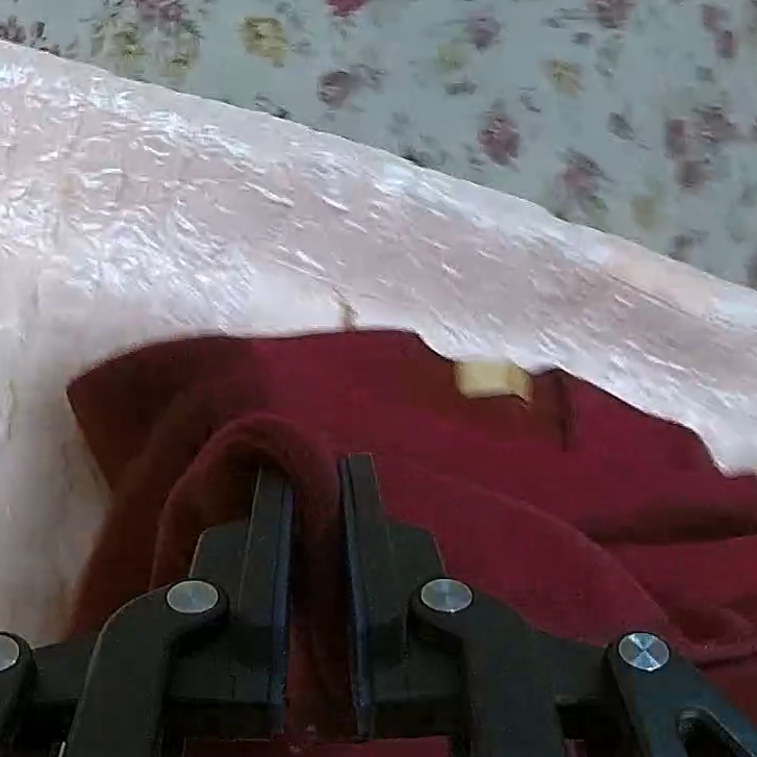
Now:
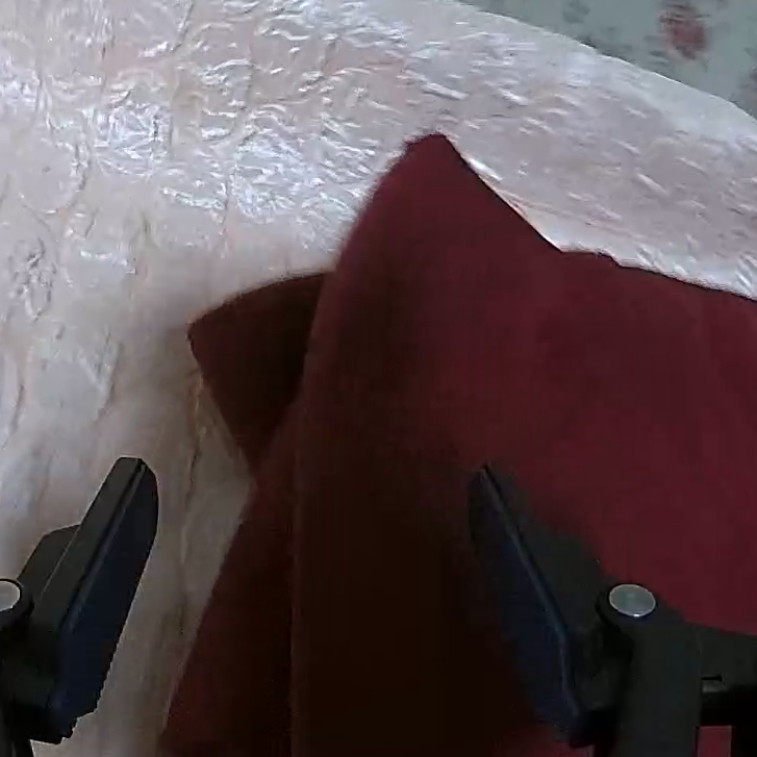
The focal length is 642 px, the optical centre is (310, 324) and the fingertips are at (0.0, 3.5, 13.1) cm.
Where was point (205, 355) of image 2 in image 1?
[80, 407]
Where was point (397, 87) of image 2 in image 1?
[239, 195]
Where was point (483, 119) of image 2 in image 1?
[309, 220]
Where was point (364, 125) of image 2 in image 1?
[212, 225]
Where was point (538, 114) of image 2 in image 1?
[355, 217]
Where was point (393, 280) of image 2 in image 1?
[232, 350]
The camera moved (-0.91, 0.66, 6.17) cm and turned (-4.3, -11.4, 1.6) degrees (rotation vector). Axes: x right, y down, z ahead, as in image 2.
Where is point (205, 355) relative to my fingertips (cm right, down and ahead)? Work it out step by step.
In image 1: (80, 407)
Lens distortion: too large to triangulate
Depth ≈ 17.9 cm
Right of the camera = (x - centre x) · depth / focal length = (205 - 310) · 17.9 / 642 = -2.9 cm
Down from the camera = (y - centre y) · depth / focal length = (355 - 324) · 17.9 / 642 = 0.9 cm
From the fingertips = (right, down, depth) - fingertips = (-2.9, 0.9, 17.9) - (0.0, 3.5, 13.1) = (-2.9, -2.6, 4.8) cm
Between the fingers? no
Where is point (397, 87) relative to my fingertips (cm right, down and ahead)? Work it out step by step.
In image 1: (239, 195)
Lens distortion: too large to triangulate
Depth ≈ 22.4 cm
Right of the camera ≈ 3.2 cm
Down from the camera ≈ -8.7 cm
From the fingertips = (right, down, depth) - fingertips = (3.2, -8.7, 22.4) - (0.0, 3.5, 13.1) = (3.2, -12.2, 9.3) cm
Between the fingers? no
